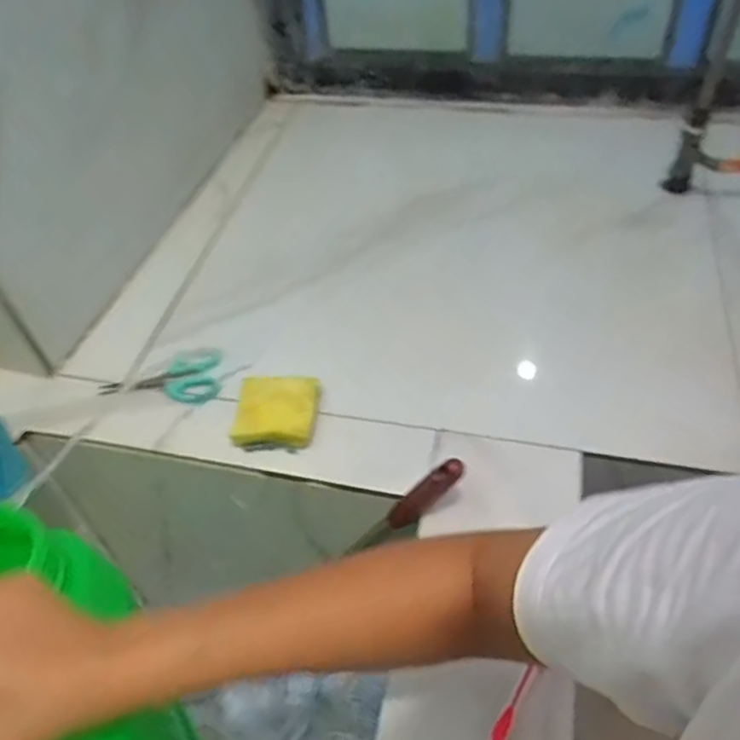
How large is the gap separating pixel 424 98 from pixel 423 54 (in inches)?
2.73

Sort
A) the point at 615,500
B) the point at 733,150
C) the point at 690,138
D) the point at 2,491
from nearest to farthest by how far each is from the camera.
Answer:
the point at 615,500, the point at 2,491, the point at 690,138, the point at 733,150

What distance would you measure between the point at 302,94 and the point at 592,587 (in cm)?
92.3

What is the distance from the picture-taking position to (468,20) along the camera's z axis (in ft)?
2.919

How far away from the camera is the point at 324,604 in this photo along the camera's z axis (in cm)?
33.9

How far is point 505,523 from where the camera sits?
0.545 m

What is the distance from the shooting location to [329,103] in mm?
1012

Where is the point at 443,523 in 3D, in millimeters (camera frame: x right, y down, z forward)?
(62, 130, 555)

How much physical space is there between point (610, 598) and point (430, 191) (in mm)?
895

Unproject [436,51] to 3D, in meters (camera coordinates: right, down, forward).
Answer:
(0.096, -0.465, 0.959)

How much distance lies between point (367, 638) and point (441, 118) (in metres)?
0.890

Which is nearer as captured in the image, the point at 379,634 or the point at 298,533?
the point at 379,634

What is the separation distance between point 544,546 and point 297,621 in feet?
0.428

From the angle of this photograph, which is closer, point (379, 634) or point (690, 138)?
point (379, 634)

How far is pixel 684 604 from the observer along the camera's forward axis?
21.0 cm

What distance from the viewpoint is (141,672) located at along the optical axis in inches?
12.50

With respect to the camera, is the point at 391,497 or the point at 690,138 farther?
the point at 690,138

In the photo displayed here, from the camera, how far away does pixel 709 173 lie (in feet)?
2.609

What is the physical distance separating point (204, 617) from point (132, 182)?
23.93 inches

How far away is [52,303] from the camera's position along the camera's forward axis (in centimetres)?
64.6

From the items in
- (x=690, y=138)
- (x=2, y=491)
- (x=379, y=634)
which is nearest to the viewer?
(x=379, y=634)

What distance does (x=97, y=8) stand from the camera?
0.697m

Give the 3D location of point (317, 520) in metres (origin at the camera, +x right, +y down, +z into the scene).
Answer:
(-0.049, 0.140, 0.611)
